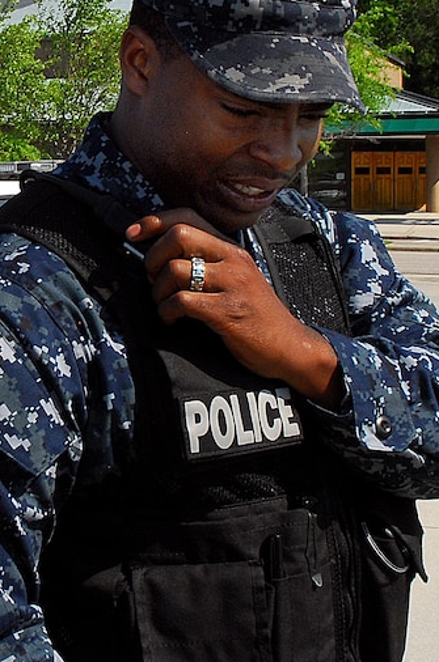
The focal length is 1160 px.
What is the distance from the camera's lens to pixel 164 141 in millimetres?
1412

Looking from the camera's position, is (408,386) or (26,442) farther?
(408,386)

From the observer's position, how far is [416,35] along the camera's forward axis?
198ft

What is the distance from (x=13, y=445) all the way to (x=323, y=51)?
60cm

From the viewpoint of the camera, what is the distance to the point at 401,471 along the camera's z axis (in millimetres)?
1475

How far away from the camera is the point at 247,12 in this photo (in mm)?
1342

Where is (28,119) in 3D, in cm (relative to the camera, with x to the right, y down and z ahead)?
(-248, -274, 1504)

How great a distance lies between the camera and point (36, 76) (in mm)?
15017

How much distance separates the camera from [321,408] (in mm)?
1409

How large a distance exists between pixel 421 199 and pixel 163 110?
36.7 m

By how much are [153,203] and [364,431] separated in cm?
38

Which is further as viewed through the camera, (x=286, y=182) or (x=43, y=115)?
(x=43, y=115)

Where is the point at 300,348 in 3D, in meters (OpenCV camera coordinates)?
(0.10, 0.02, 1.38)

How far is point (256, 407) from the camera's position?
52.5 inches

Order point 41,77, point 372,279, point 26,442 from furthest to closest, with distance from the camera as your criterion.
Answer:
point 41,77, point 372,279, point 26,442

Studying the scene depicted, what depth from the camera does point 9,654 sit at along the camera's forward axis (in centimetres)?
113

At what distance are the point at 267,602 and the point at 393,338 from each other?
49cm

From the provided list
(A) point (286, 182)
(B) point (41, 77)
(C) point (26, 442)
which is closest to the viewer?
(C) point (26, 442)

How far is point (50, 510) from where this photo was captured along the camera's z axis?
1.22 metres

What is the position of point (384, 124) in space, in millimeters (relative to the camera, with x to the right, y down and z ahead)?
(4870, -6088, 34609)

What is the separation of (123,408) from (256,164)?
0.35 meters

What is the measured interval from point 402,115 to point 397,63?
8692 mm
